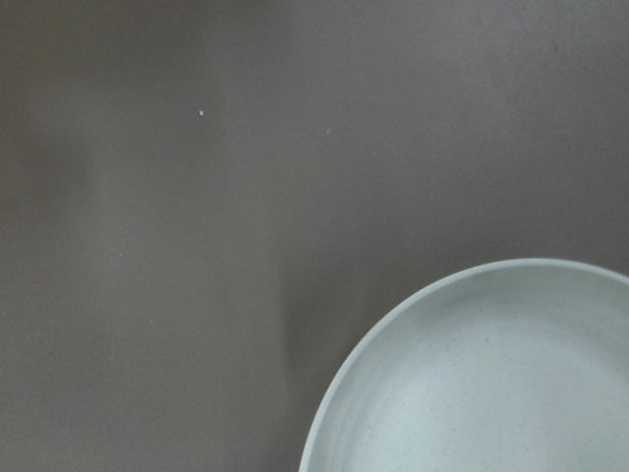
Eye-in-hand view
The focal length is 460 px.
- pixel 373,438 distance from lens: 19 cm
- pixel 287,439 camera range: 19 cm
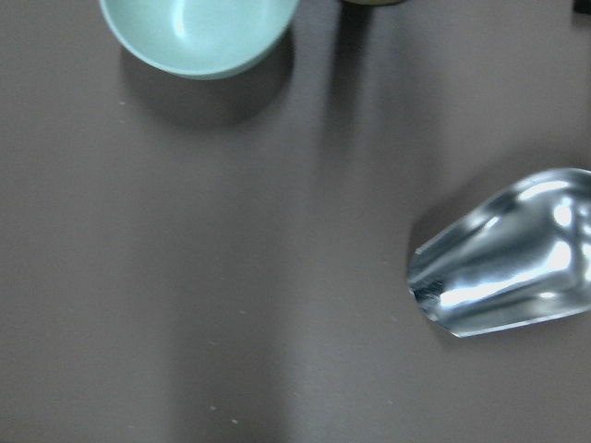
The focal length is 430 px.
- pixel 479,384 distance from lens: 32 cm
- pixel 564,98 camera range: 32 cm
